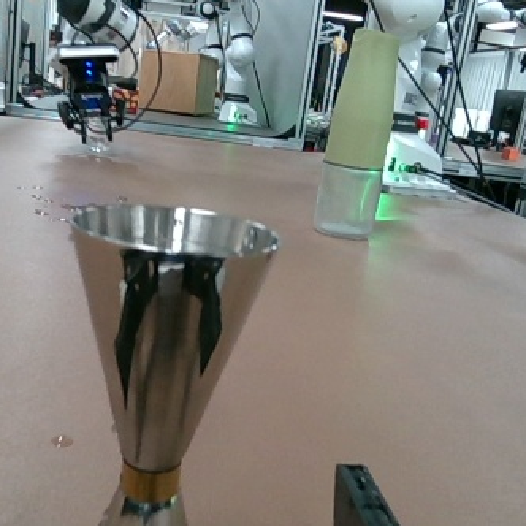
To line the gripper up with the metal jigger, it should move 0.6 cm right and 6.0 cm up.
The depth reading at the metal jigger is 11.5 cm.
